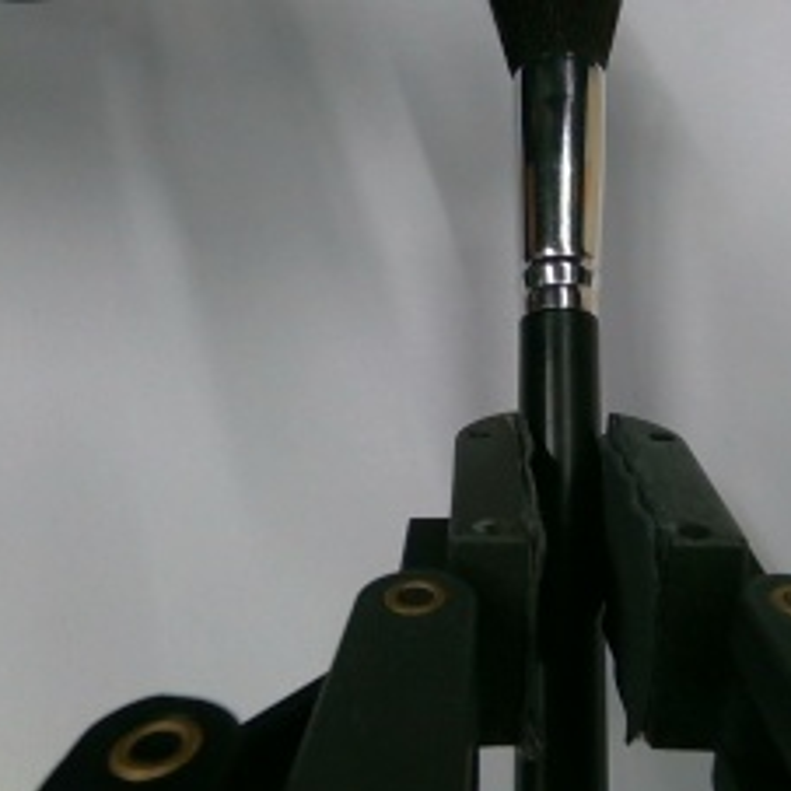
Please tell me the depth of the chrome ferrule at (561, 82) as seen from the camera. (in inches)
Maybe 4.0 in.
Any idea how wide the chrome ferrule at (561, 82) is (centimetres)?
I'd estimate 1.0 cm.
